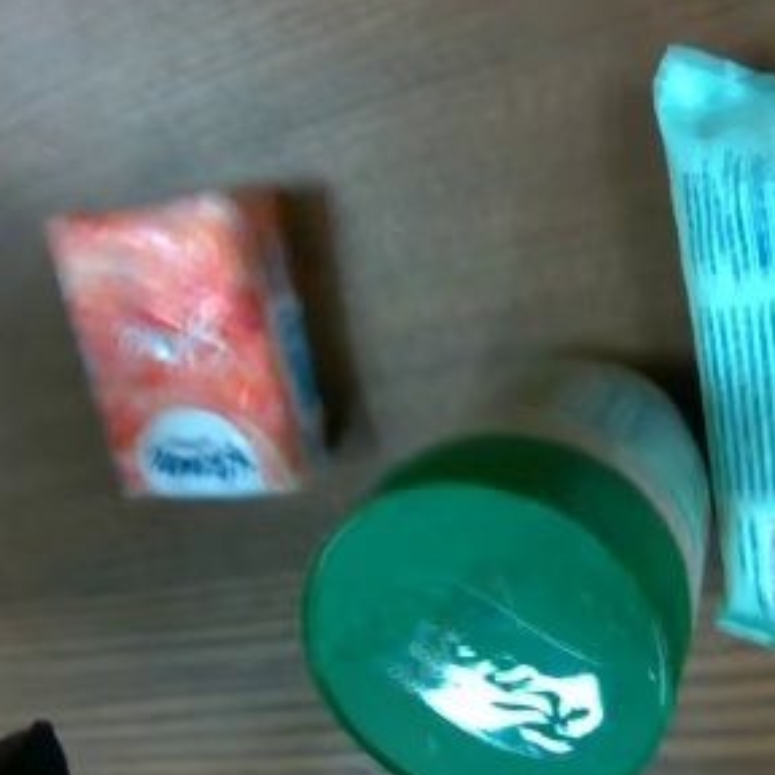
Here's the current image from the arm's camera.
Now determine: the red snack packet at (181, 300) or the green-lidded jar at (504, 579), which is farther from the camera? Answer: The red snack packet is the more distant one.
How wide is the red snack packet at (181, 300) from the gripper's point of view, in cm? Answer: roughly 5.6 centimeters
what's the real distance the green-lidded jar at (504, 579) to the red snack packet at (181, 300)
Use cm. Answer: It comes to 11.5 centimeters.
